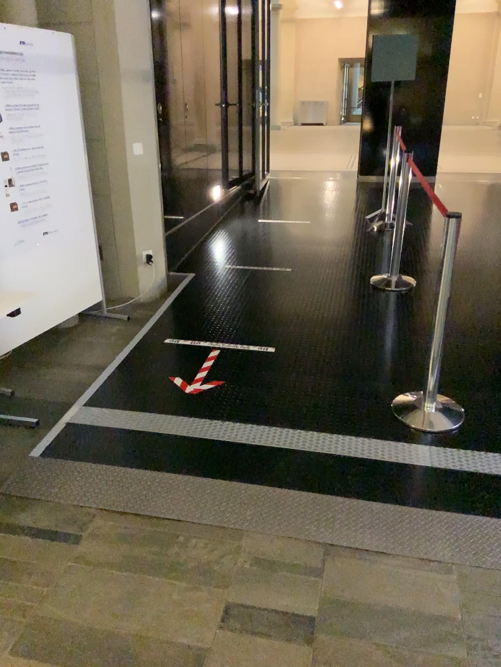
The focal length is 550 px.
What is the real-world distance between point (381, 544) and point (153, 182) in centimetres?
324

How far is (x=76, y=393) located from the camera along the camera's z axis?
10.2ft

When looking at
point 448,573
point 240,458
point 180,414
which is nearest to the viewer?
point 448,573

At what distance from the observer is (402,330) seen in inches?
143

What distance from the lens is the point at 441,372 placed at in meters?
3.15

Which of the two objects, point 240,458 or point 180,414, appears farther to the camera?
point 180,414

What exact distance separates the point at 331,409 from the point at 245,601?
1.22 metres

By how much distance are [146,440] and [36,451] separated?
509 mm

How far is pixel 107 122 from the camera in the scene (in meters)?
4.06

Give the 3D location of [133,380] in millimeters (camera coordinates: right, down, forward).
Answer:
(-666, 311, 3174)

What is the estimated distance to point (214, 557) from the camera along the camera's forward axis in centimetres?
200

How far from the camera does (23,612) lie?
180 cm

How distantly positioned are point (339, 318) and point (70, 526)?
2.40 meters

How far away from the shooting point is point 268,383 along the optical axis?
3.10m

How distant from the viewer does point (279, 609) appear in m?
1.80

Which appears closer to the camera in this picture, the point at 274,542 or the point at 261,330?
the point at 274,542

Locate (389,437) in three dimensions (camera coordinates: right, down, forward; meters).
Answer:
(0.66, 0.53, 2.62)

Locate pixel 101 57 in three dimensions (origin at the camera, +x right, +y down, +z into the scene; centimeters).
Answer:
(-104, -189, 389)

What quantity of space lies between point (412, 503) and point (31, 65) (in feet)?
10.2

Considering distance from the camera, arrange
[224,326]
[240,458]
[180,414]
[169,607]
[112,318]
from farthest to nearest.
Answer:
[112,318], [224,326], [180,414], [240,458], [169,607]

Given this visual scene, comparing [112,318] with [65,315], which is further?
[112,318]

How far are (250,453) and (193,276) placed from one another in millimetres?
2486

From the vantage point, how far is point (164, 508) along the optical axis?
224 cm
